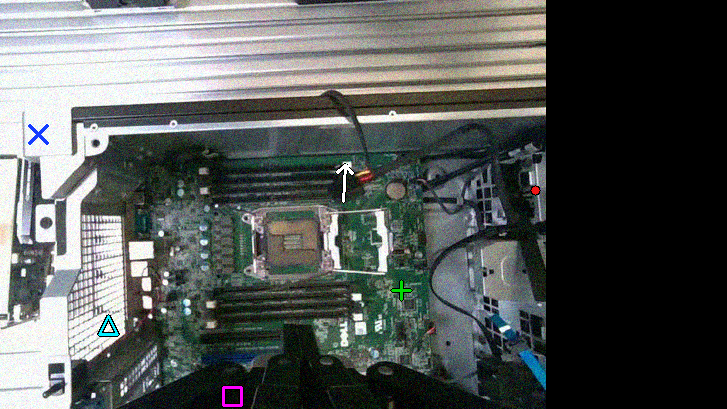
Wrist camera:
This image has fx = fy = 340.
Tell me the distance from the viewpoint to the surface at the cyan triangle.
11.3 inches
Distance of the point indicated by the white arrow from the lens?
13.6 inches
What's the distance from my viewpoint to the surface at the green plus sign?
14.0 inches
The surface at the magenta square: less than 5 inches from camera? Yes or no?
Yes
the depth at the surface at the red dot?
11.1 inches
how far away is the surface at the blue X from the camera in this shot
8.2 inches
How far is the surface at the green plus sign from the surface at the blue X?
13.7 inches
